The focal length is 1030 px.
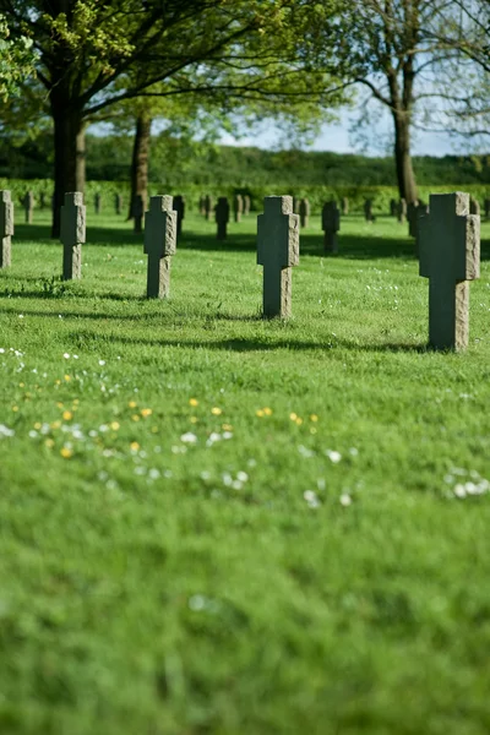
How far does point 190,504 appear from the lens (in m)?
4.80

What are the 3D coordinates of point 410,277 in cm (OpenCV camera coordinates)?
(292, -158, 1820)

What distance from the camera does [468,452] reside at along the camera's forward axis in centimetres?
584

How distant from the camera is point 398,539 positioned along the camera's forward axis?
4363mm

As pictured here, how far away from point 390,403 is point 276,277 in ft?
14.2

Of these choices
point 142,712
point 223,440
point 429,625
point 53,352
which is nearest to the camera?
point 142,712

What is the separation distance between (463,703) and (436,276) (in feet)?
21.4

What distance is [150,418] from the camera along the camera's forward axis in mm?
6602

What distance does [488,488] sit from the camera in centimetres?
518

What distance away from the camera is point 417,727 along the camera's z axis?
9.81 feet

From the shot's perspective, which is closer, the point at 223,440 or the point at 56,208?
the point at 223,440

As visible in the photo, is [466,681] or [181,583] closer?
[466,681]

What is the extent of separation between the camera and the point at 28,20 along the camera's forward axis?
25672mm

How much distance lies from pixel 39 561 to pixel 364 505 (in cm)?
157

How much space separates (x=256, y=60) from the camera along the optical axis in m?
27.8

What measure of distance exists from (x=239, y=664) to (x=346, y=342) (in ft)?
22.8

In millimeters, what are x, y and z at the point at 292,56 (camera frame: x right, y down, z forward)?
(1219, -8028, 26734)

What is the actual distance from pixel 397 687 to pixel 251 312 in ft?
29.8

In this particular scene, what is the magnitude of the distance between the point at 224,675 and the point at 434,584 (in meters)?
1.06

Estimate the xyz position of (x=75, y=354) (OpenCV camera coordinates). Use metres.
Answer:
(-1.50, -0.11, 9.16)

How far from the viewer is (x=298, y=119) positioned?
33344 mm

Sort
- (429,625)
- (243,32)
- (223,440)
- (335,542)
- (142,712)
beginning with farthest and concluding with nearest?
1. (243,32)
2. (223,440)
3. (335,542)
4. (429,625)
5. (142,712)
